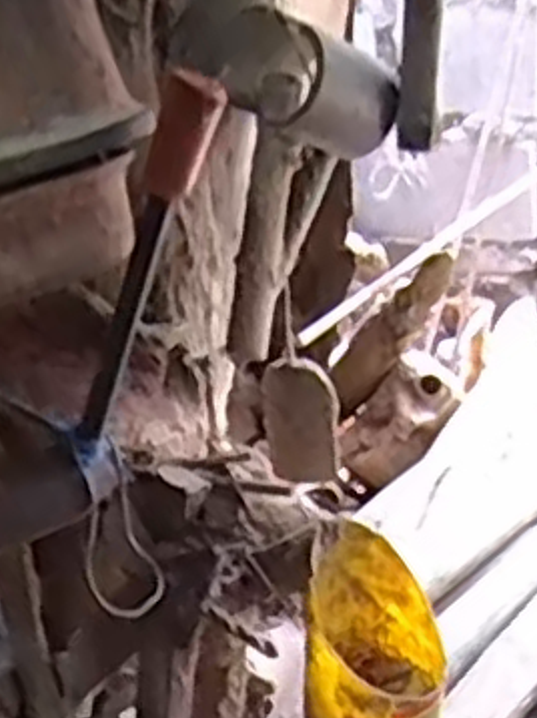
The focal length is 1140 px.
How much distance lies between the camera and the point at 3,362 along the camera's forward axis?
827 mm

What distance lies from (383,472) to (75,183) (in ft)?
4.069

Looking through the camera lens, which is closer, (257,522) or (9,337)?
(257,522)

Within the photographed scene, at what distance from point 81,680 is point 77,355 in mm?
280

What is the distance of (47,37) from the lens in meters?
0.248

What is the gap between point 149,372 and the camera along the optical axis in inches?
33.67

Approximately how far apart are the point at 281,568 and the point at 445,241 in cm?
133.2

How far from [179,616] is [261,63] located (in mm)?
407

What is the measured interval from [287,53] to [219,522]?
13.84 inches

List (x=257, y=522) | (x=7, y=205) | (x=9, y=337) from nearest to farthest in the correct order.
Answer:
(x=7, y=205) → (x=257, y=522) → (x=9, y=337)

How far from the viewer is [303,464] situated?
0.894 meters

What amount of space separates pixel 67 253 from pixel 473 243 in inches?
74.78

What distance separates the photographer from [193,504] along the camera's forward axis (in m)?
0.712

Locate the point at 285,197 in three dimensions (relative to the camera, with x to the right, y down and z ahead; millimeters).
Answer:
(13, -112, 812)

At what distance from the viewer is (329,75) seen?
784 mm

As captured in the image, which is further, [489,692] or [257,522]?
[489,692]

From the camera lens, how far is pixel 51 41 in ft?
0.816

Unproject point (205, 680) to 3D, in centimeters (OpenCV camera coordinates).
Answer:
(-5.0, 25.3, 88.5)

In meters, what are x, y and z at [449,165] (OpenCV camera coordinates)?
(0.342, -0.361, 2.158)

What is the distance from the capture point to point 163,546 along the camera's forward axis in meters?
0.728

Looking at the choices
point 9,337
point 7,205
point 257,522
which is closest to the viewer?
point 7,205

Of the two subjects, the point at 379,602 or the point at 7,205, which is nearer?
the point at 7,205

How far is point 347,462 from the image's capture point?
4.889 feet
